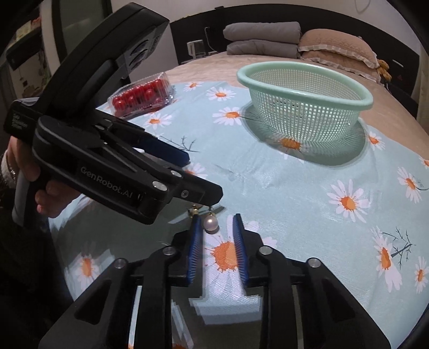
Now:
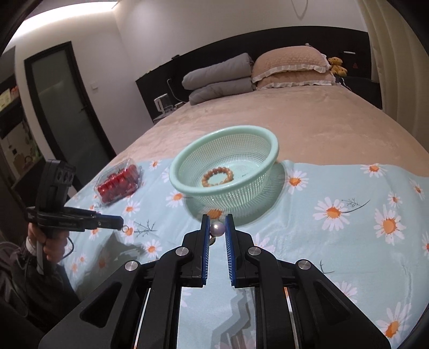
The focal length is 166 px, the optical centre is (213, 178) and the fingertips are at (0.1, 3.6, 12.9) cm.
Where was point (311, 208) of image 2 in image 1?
[394, 170]
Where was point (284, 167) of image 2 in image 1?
[360, 123]
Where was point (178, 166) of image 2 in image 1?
[249, 72]
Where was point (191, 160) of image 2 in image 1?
[263, 77]
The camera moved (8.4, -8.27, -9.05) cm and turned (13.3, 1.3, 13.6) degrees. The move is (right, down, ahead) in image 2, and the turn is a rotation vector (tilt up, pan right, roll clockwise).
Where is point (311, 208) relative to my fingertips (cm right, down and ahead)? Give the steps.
In image 1: (394, 170)
Lens distortion: too large to triangulate
Depth by eye ≈ 21.9 cm
Right of the camera ≈ 14.9 cm
Down from the camera ≈ 4.5 cm
Offset = (right, down, depth) − fingertips = (14.9, 4.5, 21.9) − (0.1, 3.6, 12.9) = (14.8, 0.9, 9.0) cm
Between the fingers? no
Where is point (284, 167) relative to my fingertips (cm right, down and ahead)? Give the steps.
In image 1: (360, 123)
Lens distortion: too large to triangulate
Depth by eye ≈ 30.5 cm
Right of the camera ≈ 14.0 cm
Down from the camera ≈ -2.3 cm
Offset = (right, down, depth) − fingertips = (14.0, -2.3, 30.5) − (0.1, 3.6, 12.9) = (13.9, -5.9, 17.6) cm
Between the fingers? no
